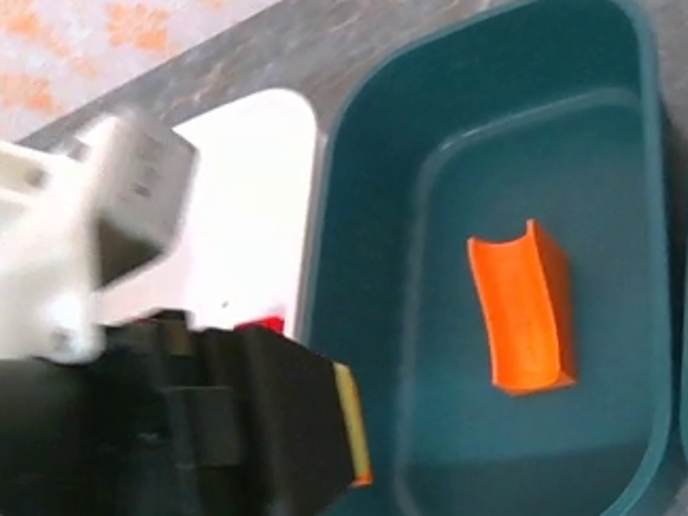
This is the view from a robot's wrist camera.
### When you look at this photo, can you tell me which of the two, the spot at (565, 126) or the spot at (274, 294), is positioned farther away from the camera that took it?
spot at (274, 294)

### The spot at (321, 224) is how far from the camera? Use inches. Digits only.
15.6

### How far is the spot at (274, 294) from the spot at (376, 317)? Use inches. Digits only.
4.0

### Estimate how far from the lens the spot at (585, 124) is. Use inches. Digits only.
15.9

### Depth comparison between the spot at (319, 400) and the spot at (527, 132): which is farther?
spot at (527, 132)

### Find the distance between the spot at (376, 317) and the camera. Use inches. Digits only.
16.1

